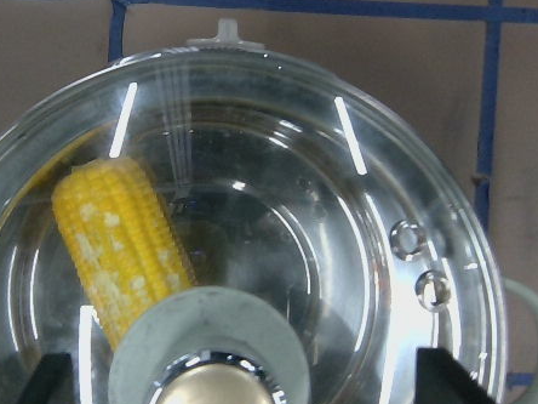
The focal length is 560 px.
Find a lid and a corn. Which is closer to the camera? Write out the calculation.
Lid: at (305, 202), depth: about 29.8 cm
Corn: at (130, 261), depth: about 25.9 cm
Compare the depths: 25.9 < 29.8
Closer to the camera: corn
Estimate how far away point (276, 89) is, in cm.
23.2
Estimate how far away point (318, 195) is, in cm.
29.0
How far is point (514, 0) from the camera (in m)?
0.360
